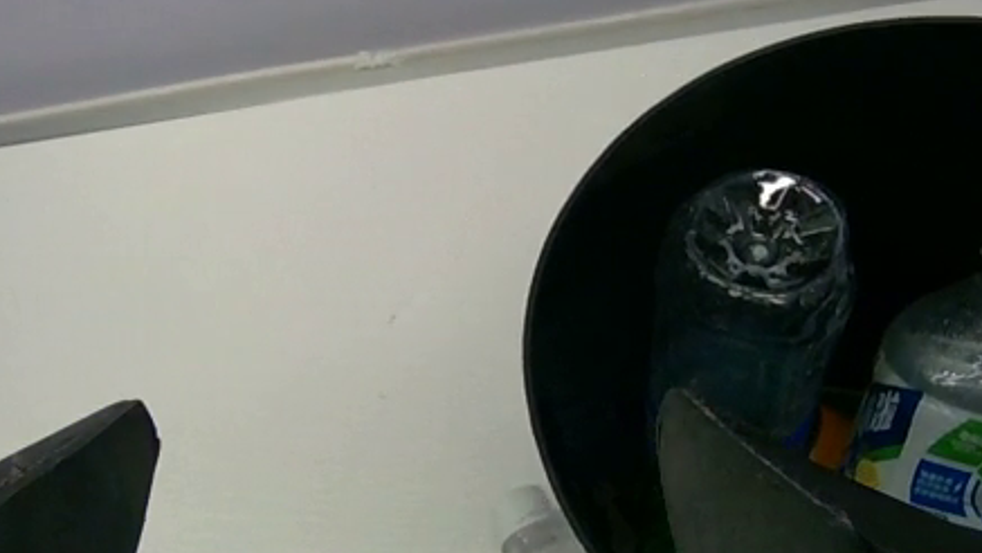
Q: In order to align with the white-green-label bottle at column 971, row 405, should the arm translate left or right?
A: Right
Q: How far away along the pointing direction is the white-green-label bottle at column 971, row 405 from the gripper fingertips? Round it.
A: 6 centimeters
